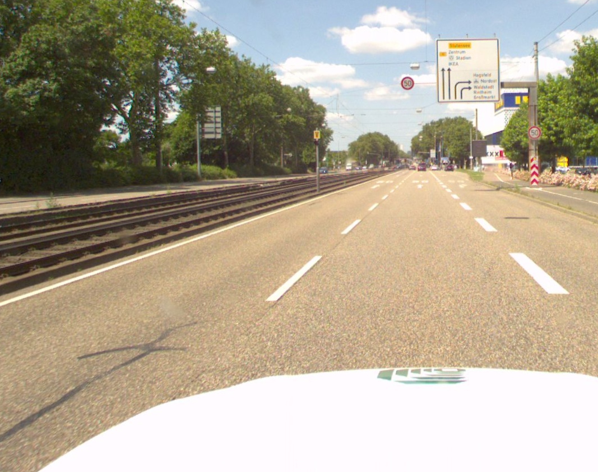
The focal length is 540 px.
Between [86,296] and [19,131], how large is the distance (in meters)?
31.2

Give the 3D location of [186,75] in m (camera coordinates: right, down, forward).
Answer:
(-8.51, -12.76, 45.00)

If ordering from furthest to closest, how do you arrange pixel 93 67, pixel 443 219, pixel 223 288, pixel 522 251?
pixel 93 67
pixel 443 219
pixel 522 251
pixel 223 288

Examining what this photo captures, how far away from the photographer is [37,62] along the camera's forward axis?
3204 cm

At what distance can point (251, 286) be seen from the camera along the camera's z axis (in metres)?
7.55

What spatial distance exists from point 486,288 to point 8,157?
33.1 metres

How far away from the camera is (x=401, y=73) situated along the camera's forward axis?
94.4 ft

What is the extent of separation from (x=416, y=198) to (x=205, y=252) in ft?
50.5

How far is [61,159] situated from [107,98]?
5074mm

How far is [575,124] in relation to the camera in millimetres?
24863

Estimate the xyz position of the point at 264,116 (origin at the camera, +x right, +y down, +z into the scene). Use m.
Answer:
(-3.98, -15.36, 71.47)

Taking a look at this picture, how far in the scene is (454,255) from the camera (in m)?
9.01

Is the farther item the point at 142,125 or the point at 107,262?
the point at 142,125

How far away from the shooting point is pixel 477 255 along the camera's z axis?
8.93 m

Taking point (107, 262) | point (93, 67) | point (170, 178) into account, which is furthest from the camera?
point (170, 178)

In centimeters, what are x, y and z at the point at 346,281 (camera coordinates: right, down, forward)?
(70, 59, 751)

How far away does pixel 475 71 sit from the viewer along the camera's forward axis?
90.1 ft

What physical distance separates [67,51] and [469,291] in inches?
1253

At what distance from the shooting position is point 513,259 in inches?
329

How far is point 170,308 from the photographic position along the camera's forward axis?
6695 millimetres

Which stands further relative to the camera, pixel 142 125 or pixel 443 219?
pixel 142 125

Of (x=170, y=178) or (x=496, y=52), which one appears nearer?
(x=496, y=52)

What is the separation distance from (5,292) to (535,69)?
43.2 meters
